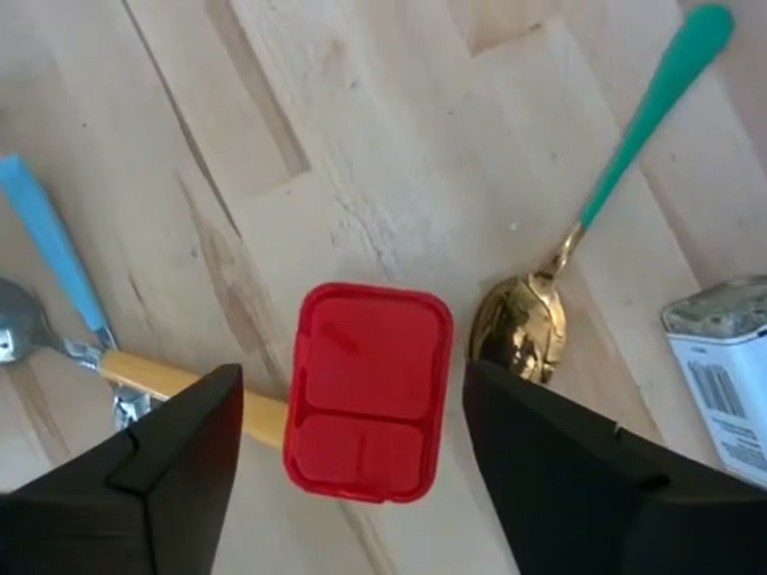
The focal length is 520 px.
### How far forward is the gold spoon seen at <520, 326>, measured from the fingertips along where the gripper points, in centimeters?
9.9

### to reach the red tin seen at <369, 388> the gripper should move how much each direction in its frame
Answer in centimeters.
right 0.8, down 2.6, forward 4.1

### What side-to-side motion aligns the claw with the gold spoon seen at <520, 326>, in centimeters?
right 7.7

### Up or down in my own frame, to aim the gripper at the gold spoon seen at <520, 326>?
down

